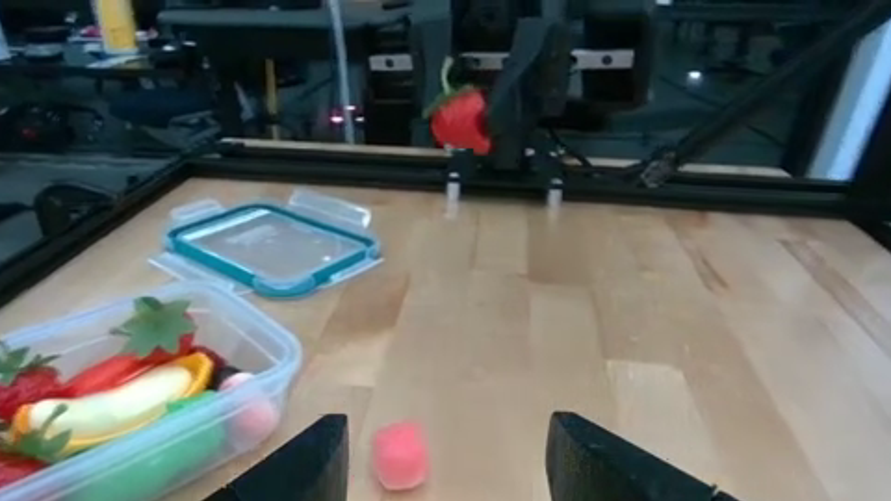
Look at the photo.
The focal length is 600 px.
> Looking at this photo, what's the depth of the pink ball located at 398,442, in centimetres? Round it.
The camera is 28 centimetres from the pink ball located at 398,442.
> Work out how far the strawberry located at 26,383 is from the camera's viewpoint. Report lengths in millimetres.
About 282 millimetres from the camera.
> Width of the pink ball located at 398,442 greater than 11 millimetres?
yes
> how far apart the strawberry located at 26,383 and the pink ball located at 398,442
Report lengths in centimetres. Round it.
Estimated: 18 centimetres.
